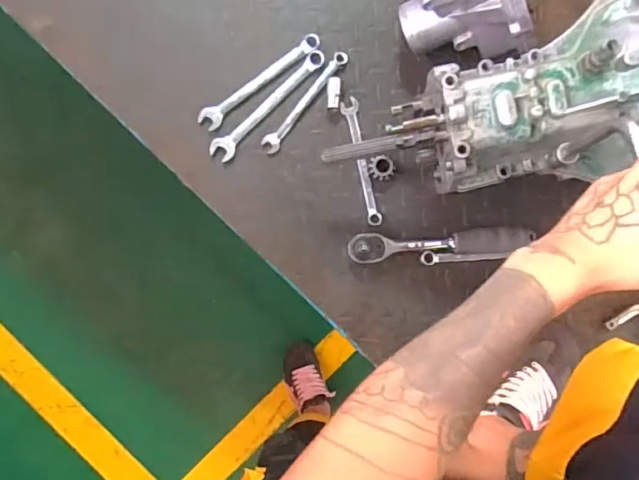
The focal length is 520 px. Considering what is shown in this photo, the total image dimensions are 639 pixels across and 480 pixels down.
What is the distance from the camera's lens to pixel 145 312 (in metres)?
1.501

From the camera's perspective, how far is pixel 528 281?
12.90 inches

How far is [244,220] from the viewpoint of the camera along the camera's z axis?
71.4 centimetres

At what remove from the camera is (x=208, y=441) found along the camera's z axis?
1.410m

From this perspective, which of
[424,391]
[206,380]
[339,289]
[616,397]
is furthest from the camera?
[206,380]

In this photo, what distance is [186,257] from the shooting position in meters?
1.516

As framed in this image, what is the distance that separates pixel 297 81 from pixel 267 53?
0.191ft

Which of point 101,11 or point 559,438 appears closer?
point 559,438

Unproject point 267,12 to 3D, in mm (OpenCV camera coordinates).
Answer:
(-70, -305, 734)

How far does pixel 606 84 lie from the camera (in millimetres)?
531

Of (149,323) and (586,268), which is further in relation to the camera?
(149,323)

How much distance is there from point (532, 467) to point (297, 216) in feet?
1.358

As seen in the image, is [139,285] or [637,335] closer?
[637,335]

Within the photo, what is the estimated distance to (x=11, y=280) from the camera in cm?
150.7

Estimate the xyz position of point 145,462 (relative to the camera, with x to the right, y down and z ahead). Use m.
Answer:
(-0.481, 0.617, 1.397)

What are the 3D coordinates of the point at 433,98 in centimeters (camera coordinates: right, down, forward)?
(12.1, -14.8, 56.3)

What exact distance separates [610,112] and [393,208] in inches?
11.16

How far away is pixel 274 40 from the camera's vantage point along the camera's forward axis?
0.733m

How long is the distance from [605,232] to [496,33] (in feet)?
1.302

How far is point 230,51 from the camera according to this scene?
73.0 cm

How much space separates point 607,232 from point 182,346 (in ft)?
4.390

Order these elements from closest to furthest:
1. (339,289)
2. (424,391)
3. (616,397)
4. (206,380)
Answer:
1. (424,391)
2. (616,397)
3. (339,289)
4. (206,380)

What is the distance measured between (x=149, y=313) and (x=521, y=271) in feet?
4.374
